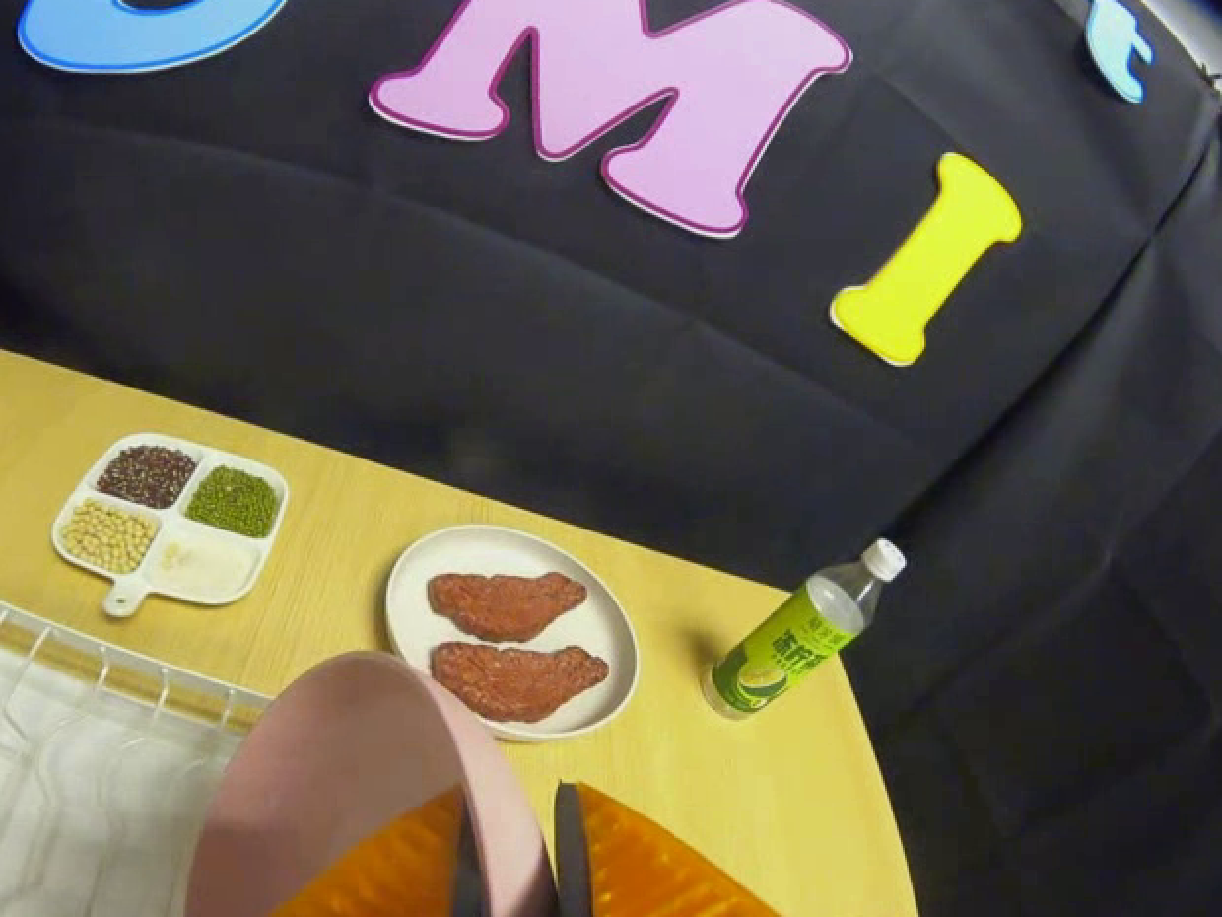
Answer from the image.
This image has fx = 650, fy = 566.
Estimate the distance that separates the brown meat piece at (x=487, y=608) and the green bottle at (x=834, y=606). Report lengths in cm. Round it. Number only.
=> 25
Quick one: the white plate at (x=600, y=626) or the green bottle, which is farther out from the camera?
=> white plate
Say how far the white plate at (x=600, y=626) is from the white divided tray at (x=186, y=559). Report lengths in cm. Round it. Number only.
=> 31
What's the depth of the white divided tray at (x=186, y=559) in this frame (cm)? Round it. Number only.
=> 38
